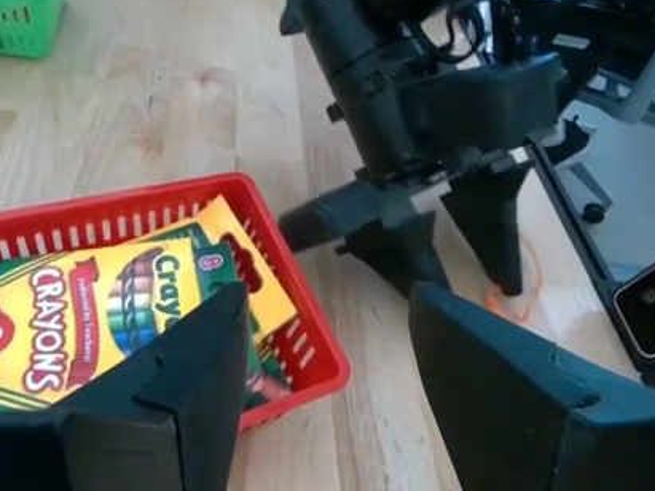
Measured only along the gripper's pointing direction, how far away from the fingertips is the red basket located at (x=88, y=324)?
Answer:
7.0 cm
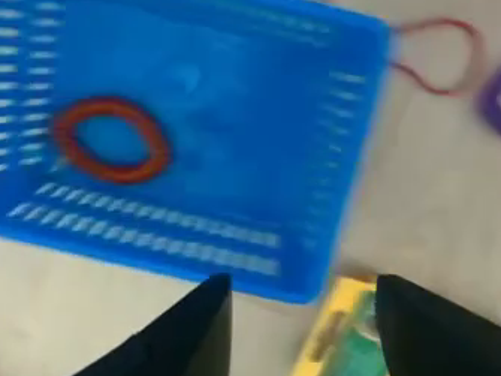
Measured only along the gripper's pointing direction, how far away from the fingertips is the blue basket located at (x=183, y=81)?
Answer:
14.1 cm
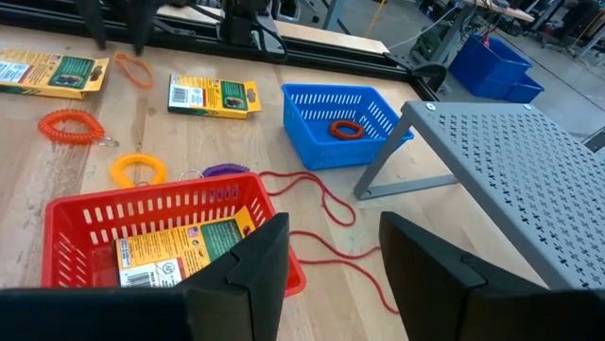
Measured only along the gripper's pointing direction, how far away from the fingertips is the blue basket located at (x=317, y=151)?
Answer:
23.7 cm
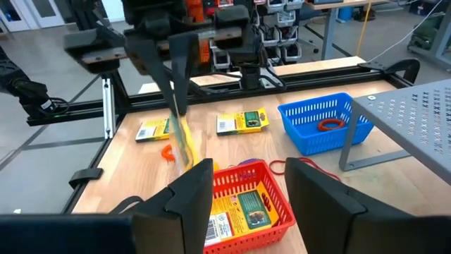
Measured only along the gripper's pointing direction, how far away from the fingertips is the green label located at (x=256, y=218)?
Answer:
16.2 cm
